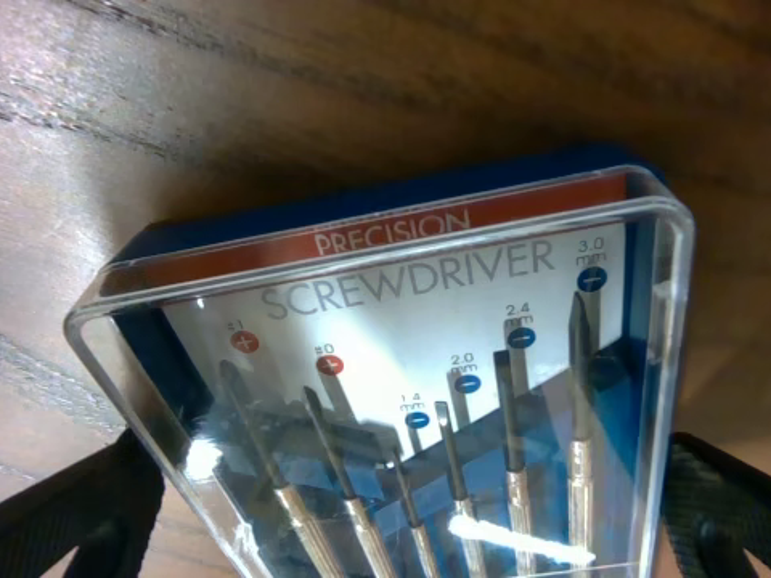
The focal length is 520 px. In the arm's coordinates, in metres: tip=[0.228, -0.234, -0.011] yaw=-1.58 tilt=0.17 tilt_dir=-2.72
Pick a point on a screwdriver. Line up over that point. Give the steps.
Screwdriver: at (370, 538)
Going straight down, the gripper lands at: (402, 478)
Gap right in the image ≈ -0.006 m
Gap up in the image ≈ -0.002 m
Image right, in the arm's axes = (cos(yaw), sin(yaw)) = (cos(-1.58), sin(-1.58)) = (-0.009, -1.000)
Image up, in the arm's axes = (-sin(yaw), cos(yaw)) = (1.000, -0.009)
Move = gap right × image right + gap up × image up = -0.006 × (-0.009, -1.000) + (-0.002) × (1.000, -0.009) = (-0.002, 0.006) m
Target = tip + move = (0.228, -0.234) + (-0.002, 0.006) = (0.226, -0.228) m
Length of the move = √((-0.002)² + 0.006²) = 0.006 m
Lined up to begin with (within 0.02 m)? 0.006 < 0.02, so yes
